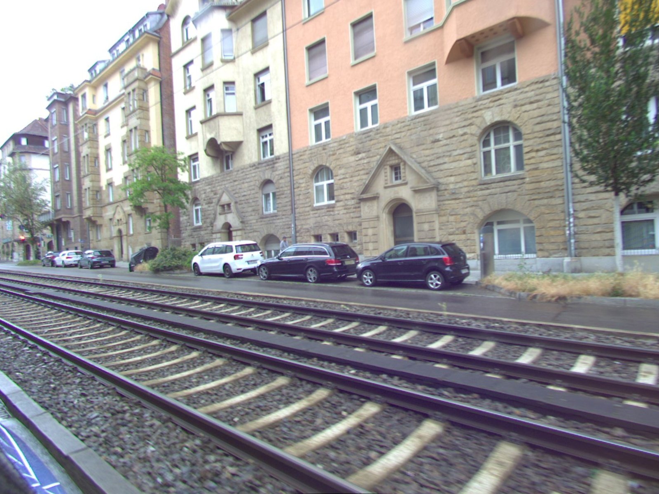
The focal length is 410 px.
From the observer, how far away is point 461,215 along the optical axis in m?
16.2

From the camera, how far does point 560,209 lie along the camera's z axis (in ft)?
45.4

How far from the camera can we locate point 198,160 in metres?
29.8

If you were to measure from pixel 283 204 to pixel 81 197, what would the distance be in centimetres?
3538

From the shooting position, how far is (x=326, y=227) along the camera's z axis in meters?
21.4

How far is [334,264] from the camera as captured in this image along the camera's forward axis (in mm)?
15058

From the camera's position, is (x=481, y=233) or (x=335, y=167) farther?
(x=335, y=167)

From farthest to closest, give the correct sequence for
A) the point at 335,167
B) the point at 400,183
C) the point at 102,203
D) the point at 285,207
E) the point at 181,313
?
the point at 102,203 > the point at 285,207 > the point at 335,167 > the point at 400,183 > the point at 181,313

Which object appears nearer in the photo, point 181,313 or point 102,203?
point 181,313

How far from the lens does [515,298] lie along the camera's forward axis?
34.0ft

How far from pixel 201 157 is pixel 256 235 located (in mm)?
8286

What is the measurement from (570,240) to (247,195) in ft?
60.0

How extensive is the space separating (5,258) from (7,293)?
7739 centimetres

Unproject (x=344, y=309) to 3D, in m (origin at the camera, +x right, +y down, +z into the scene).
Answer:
(0.34, 1.32, 8.98)

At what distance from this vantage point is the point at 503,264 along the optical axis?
49.8ft

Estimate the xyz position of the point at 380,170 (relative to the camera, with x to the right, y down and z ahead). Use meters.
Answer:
(2.38, -3.43, 18.78)

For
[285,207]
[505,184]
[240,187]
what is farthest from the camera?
[240,187]

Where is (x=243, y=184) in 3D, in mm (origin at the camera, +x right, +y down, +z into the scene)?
(-5430, -3868, 26233)

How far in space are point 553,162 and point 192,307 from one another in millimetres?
12497

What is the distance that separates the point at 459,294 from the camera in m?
11.1

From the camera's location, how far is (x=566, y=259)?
1355 centimetres

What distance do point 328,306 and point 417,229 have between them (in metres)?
9.18

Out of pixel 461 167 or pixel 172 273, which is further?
pixel 172 273
